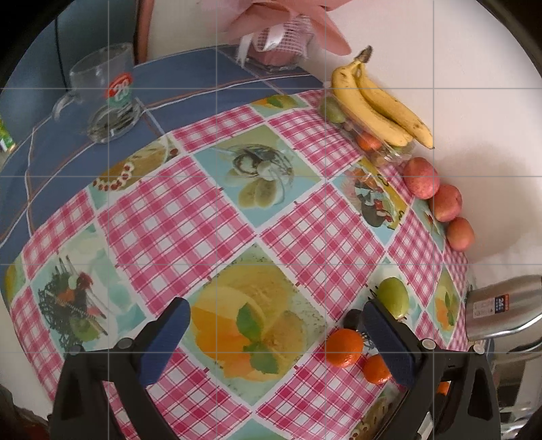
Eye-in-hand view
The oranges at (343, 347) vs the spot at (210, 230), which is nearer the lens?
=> oranges at (343, 347)
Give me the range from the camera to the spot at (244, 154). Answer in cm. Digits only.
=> 23.3
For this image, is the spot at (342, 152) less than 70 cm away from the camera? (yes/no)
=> yes
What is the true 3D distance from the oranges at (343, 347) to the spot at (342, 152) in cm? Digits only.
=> 26.8
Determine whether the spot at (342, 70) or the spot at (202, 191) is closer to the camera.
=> spot at (202, 191)
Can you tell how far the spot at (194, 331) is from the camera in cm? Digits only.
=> 15.6
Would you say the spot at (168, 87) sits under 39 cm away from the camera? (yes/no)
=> yes
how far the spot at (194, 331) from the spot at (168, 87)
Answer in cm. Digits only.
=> 35.3
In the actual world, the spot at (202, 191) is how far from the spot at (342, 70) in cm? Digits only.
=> 29.2
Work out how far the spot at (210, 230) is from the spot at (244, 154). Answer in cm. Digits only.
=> 10.5
